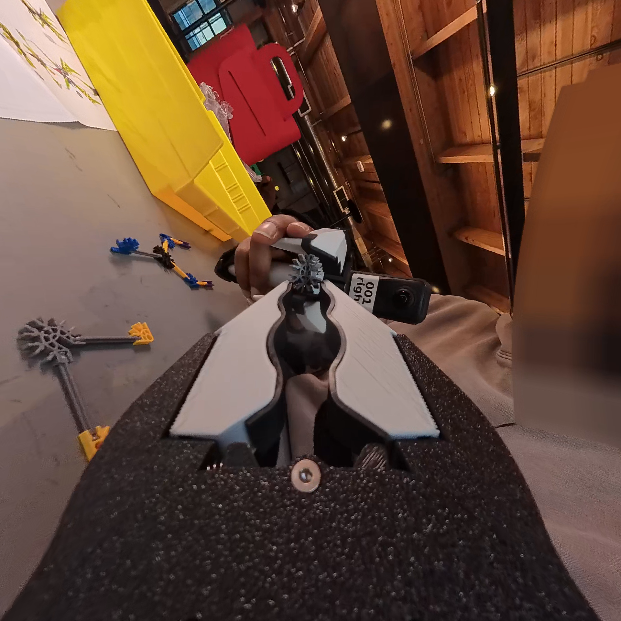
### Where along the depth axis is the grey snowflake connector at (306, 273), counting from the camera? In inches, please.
5.5in.

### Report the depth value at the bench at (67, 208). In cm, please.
16.6cm.

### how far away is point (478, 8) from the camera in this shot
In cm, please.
203.8cm.

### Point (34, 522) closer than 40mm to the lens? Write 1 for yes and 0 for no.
0

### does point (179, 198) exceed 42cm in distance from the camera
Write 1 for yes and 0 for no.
0

